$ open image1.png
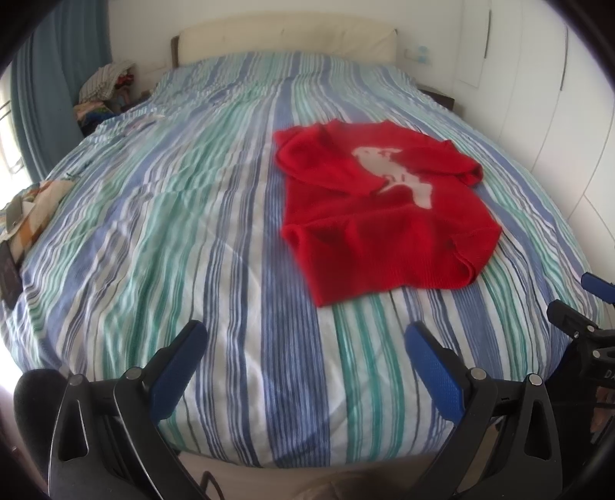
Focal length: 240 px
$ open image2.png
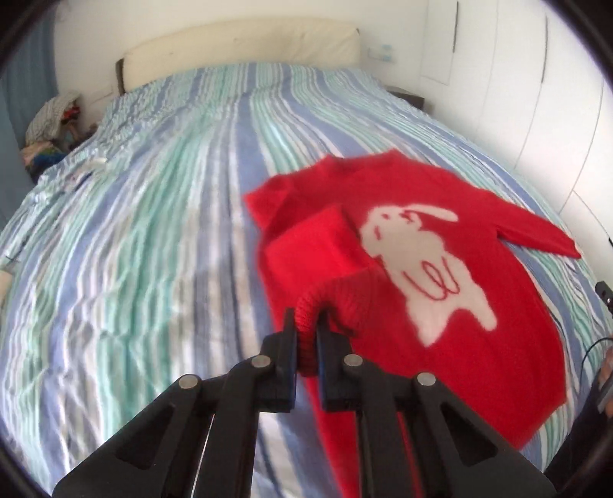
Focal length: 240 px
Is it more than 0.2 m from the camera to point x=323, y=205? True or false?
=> true
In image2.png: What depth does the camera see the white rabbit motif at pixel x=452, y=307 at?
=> Looks like 0.205 m.
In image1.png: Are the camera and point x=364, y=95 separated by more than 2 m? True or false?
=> false
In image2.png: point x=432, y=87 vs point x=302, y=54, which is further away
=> Probably point x=432, y=87.
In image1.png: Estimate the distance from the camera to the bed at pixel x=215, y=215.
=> Roughly 0.295 m.
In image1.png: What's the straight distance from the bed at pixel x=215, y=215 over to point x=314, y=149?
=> Approximately 0.179 m.
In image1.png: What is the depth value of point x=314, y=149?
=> It's roughly 0.340 m from the lens.
